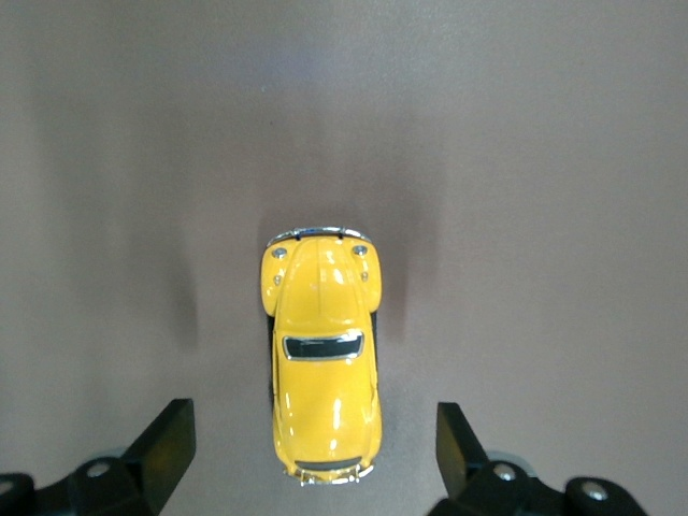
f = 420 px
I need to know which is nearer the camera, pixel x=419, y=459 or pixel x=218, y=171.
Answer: Pixel x=218, y=171.
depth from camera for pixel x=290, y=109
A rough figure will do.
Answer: 16 cm.
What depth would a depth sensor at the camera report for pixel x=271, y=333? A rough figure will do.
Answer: 18 cm.
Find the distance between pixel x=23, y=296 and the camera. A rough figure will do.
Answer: 17 cm.
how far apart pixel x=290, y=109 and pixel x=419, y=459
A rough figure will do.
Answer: 16 cm.
